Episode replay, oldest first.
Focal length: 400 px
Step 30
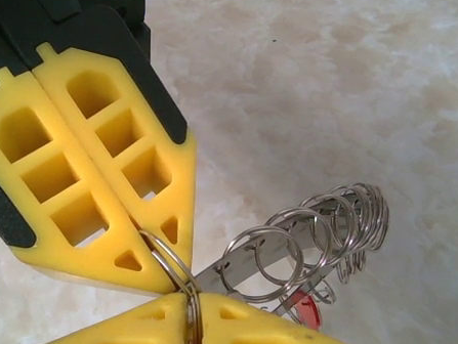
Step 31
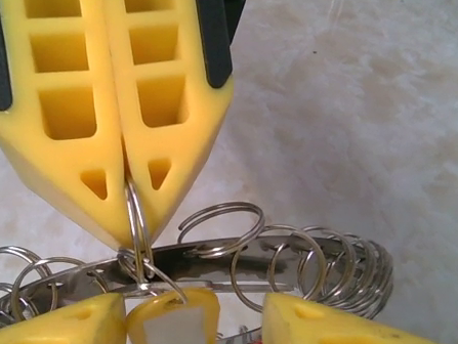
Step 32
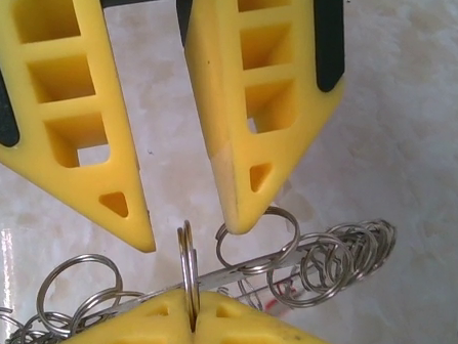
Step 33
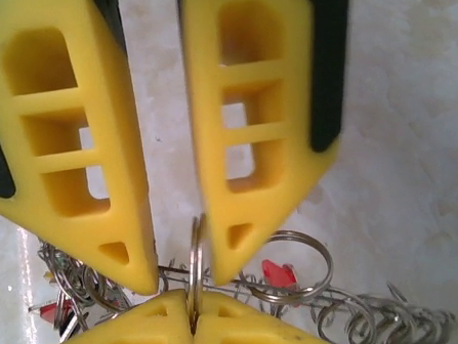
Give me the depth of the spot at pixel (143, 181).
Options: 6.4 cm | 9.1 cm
9.1 cm
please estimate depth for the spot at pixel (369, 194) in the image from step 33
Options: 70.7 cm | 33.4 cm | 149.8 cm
33.4 cm
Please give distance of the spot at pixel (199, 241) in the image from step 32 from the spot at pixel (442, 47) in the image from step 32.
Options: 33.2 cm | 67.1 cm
33.2 cm
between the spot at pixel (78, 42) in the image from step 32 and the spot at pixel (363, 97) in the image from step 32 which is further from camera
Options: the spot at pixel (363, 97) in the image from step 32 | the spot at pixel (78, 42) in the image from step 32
the spot at pixel (363, 97) in the image from step 32
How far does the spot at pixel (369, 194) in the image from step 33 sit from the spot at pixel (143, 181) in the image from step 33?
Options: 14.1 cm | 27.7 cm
27.7 cm
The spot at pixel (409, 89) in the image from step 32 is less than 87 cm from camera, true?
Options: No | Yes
Yes
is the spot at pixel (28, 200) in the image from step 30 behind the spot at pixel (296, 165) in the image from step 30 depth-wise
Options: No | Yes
No
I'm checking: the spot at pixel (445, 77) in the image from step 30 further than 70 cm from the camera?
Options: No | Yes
No
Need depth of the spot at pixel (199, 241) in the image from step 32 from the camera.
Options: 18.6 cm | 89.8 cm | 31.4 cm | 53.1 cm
31.4 cm
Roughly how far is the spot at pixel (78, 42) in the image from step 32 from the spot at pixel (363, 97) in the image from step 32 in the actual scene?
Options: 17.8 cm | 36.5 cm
36.5 cm
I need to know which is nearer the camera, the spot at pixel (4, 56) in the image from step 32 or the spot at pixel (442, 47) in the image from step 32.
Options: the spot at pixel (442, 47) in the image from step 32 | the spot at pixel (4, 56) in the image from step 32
the spot at pixel (4, 56) in the image from step 32
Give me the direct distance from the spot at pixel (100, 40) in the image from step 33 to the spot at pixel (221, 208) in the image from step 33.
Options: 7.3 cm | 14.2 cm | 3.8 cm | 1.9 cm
3.8 cm
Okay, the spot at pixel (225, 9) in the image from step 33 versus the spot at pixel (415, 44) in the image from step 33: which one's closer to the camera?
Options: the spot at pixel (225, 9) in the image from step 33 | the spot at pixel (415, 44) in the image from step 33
the spot at pixel (225, 9) in the image from step 33
